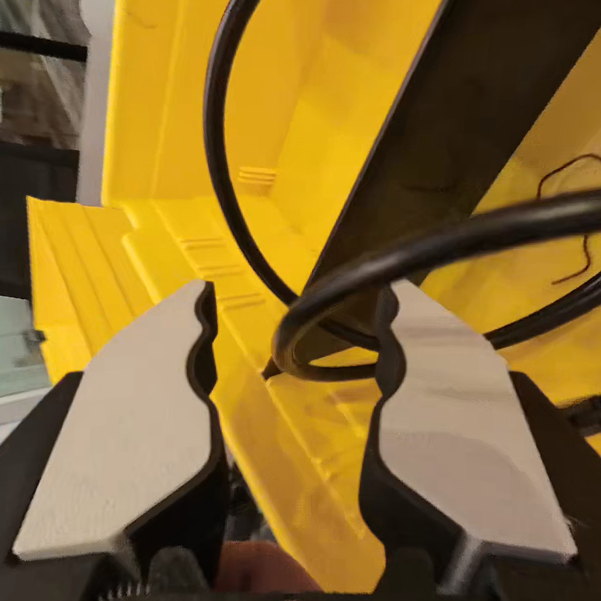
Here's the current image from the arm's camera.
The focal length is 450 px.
**What's the distance to the surface at (111, 590) from the camera position? Answer in m.**
0.06 metres

**Work out how far the surface at (281, 472) is from the surface at (96, 103). Answer in m.**
0.58 metres

**Depth of the surface at (413, 66) from the viewer? Answer in m.**
0.12 metres

